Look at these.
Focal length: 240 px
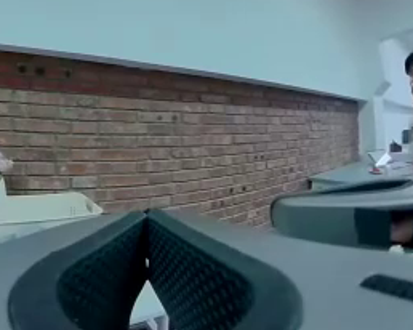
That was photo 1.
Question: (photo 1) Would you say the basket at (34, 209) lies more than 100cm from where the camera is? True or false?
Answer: False

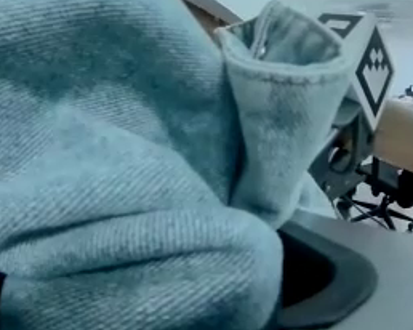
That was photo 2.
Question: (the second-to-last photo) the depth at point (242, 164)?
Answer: About 147.6cm

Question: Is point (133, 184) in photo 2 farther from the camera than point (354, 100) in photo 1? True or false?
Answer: False

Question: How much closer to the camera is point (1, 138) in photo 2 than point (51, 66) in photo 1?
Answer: 71.4cm

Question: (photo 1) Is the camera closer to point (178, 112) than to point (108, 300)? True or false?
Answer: False

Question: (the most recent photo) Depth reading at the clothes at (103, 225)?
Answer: About 6.6cm

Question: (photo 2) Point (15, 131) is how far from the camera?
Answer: About 5.9cm

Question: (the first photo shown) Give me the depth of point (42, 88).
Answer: About 76.4cm

